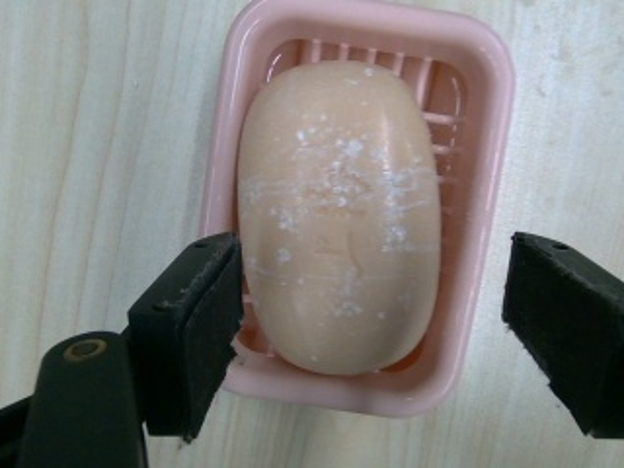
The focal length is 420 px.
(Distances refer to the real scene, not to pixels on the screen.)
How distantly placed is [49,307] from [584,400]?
17.8cm

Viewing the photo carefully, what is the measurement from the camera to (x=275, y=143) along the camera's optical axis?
113 millimetres

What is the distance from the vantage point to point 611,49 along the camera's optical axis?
0.144 metres

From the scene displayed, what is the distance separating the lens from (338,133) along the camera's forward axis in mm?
110

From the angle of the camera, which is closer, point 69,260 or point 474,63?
point 474,63

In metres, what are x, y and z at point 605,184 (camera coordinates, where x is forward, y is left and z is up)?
(0.149, -0.108, 0.018)

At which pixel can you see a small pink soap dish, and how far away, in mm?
(484, 117), 120 mm

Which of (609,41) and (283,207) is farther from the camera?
(609,41)

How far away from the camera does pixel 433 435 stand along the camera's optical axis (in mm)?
163

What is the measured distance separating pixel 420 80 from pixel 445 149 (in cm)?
2.3

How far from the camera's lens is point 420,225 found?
113mm

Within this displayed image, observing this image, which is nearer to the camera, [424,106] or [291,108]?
[291,108]

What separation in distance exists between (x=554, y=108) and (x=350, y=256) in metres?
0.099

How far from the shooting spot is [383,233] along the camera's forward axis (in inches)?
4.42

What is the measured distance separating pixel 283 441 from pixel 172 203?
0.102m

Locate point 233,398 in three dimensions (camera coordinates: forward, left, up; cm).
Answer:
(16.7, 3.1, -6.4)

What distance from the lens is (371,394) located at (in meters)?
0.130

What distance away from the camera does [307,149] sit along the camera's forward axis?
111 millimetres
